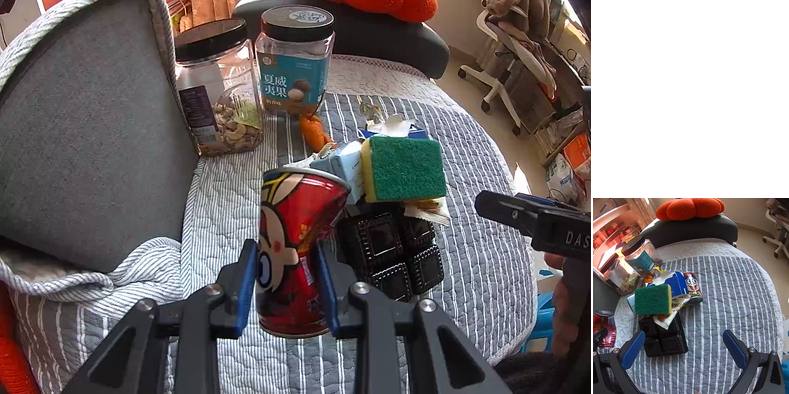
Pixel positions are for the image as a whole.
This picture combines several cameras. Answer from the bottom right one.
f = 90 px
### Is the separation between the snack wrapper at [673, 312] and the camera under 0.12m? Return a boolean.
False

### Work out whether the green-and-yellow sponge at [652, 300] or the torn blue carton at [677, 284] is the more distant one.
The torn blue carton.

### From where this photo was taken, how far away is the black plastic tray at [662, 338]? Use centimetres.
19.4cm.

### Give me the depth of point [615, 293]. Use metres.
0.296m.

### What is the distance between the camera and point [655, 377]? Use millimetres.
178mm.

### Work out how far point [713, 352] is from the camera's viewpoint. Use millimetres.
201mm.

